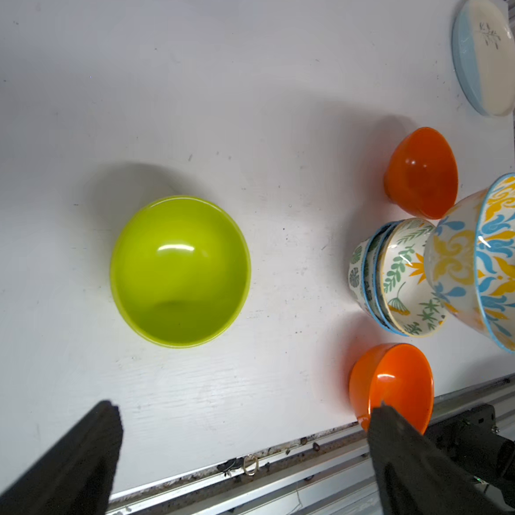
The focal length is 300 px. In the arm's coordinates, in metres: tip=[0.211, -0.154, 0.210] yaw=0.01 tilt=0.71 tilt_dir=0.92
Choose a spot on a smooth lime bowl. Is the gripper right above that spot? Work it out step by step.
Smooth lime bowl: pixel (180, 258)
Spot straight below the gripper: (158, 334)
Gap right in the image ≈ 0.027 m
Gap up in the image ≈ 0.056 m
Image right, in the arm's axes = (cos(yaw), sin(yaw)) = (cos(0.01), sin(0.01)) = (1.000, 0.010)
Image up, in the arm's axes = (-sin(yaw), cos(yaw)) = (-0.010, 1.000)
Move = gap right · image right + gap up · image up = 0.027 · (1.000, 0.010) + 0.056 · (-0.010, 1.000) = (0.026, 0.056) m
Target = tip + move = (0.211, -0.154) + (0.026, 0.056) = (0.237, -0.098) m
Length of the move = √(0.026² + 0.056²) = 0.062 m
Lined up (within 0.02 m)? 0.062 ≥ 0.02, so no
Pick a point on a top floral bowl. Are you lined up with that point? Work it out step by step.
Top floral bowl: pixel (493, 230)
Spot straight below the gripper: (158, 334)
Gap right in the image ≈ 0.256 m
Gap up in the image ≈ 0.075 m
Image right, in the arm's axes = (cos(yaw), sin(yaw)) = (cos(0.01), sin(0.01)) = (1.000, 0.010)
Image up, in the arm's axes = (-sin(yaw), cos(yaw)) = (-0.010, 1.000)
Move = gap right · image right + gap up · image up = 0.256 · (1.000, 0.010) + 0.075 · (-0.010, 1.000) = (0.255, 0.078) m
Target = tip + move = (0.211, -0.154) + (0.255, 0.078) = (0.466, -0.076) m
Length of the move = √(0.255² + 0.078²) = 0.267 m
Lined up (within 0.02 m)? 0.267 ≥ 0.02, so no
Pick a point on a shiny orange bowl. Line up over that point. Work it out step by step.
Shiny orange bowl: pixel (393, 374)
Spot straight below the gripper: (158, 334)
Gap right in the image ≈ 0.289 m
Gap up in the image ≈ -0.076 m
Image right, in the arm's axes = (cos(yaw), sin(yaw)) = (cos(0.01), sin(0.01)) = (1.000, 0.010)
Image up, in the arm's axes = (-sin(yaw), cos(yaw)) = (-0.010, 1.000)
Move = gap right · image right + gap up · image up = 0.289 · (1.000, 0.010) + (-0.076) · (-0.010, 1.000) = (0.290, -0.073) m
Target = tip + move = (0.211, -0.154) + (0.290, -0.073) = (0.501, -0.227) m
Length of the move = √(0.290² + (-0.073)²) = 0.299 m
Lined up before moving (within 0.02 m)? 0.299 ≥ 0.02, so no
